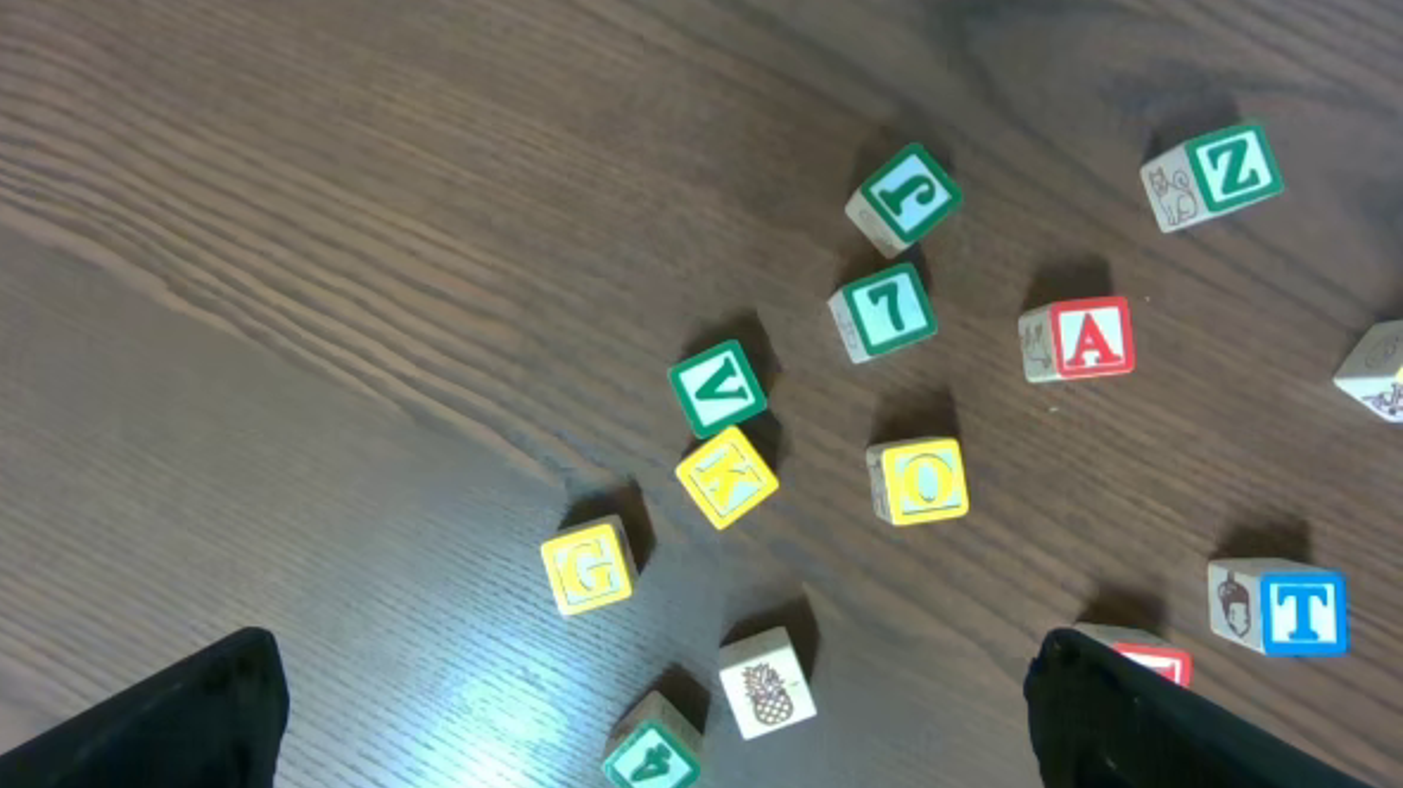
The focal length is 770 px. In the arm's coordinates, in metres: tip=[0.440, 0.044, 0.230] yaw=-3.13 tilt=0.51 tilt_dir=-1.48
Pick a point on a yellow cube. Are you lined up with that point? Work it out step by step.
Yellow cube: at (729, 483)
Going straight down, the gripper lands at: (668, 508)
Gap right in the image: about 0.024 m
Gap up in the image: about 0.013 m
Image right, in the arm's axes = (cos(yaw), sin(yaw)) = (cos(-3.13), sin(-3.13)) = (-1.000, -0.012)
Image up, in the arm's axes = (-sin(yaw), cos(yaw)) = (0.012, -1.000)
Move = gap right * image right + gap up * image up = 0.024 * (-1.000, -0.012) + 0.013 * (0.012, -1.000) = (-0.024, -0.013) m
New position = tip + move = (0.440, 0.044) + (-0.024, -0.013) = (0.416, 0.031) m
Distance to move = sqrt((-0.024)^2 + (-0.013)^2) = 0.027 m
Lined up (within 0.02 m)? 0.027 >= 0.02, so no
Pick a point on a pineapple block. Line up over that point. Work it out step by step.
Pineapple block: at (763, 675)
Going straight down, the gripper lands at: (668, 508)
Gap right in the image: about 0.038 m
Gap up in the image: about -0.060 m
Image right, in the arm's axes = (cos(yaw), sin(yaw)) = (cos(-3.13), sin(-3.13)) = (-1.000, -0.012)
Image up, in the arm's axes = (-sin(yaw), cos(yaw)) = (0.012, -1.000)
Move = gap right * image right + gap up * image up = 0.038 * (-1.000, -0.012) + (-0.060) * (0.012, -1.000) = (-0.039, 0.060) m
New position = tip + move = (0.440, 0.044) + (-0.039, 0.060) = (0.401, 0.104) m
Distance to move = sqrt((-0.039)^2 + 0.060^2) = 0.072 m
Lined up already (within 0.02 m)? 0.072 >= 0.02, so no
